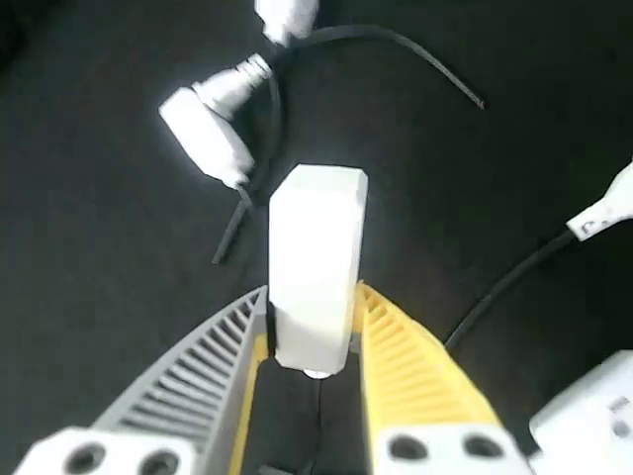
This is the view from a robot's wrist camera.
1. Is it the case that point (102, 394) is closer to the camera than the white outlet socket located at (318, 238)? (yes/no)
No
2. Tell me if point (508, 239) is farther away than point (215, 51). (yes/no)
No
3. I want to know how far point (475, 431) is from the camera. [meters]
0.076
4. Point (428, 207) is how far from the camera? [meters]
0.207
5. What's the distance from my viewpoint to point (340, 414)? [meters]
0.209
